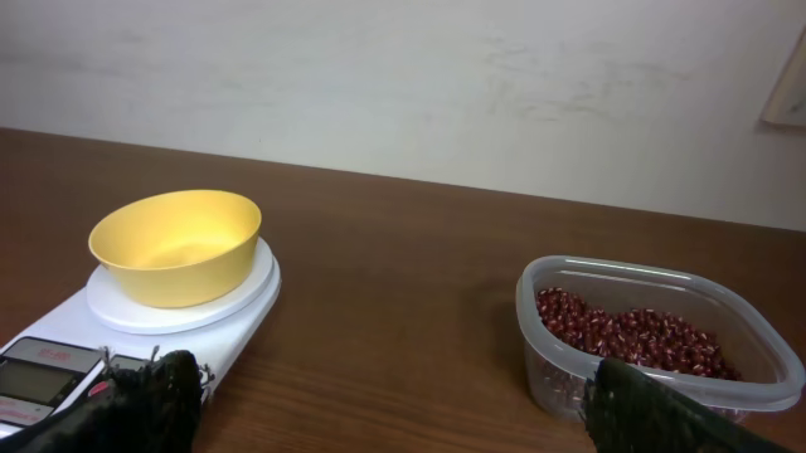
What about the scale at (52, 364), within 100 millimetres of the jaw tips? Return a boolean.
False
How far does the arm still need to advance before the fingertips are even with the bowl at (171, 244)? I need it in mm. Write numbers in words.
Two hundred forty-six millimetres.
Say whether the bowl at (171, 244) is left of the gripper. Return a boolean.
True
